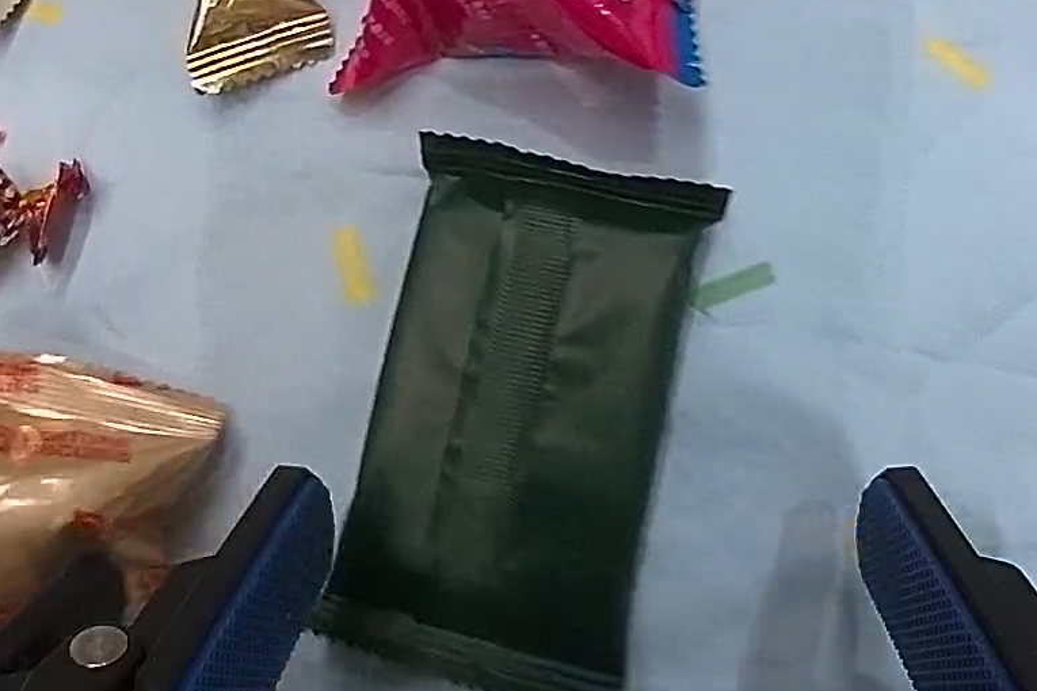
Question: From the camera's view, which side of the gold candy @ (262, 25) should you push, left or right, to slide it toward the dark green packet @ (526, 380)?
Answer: Left

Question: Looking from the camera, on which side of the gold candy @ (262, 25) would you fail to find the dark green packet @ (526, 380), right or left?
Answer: Left

